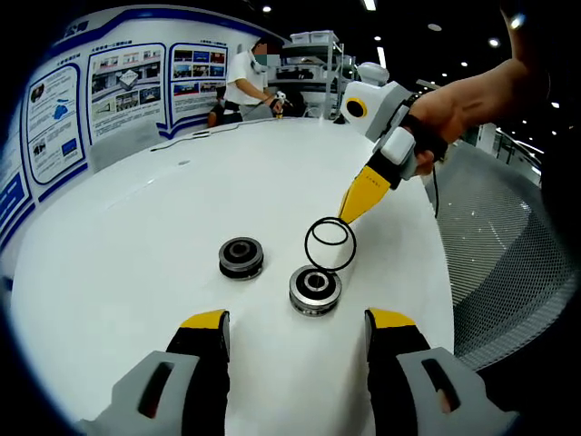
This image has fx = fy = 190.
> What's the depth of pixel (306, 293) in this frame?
It's roughly 13.6cm from the lens.
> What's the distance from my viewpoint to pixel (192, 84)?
Approximately 167.9cm.
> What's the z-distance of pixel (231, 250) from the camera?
16.7cm from the camera.
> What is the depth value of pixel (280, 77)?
The camera is 211.7cm from pixel (280, 77).
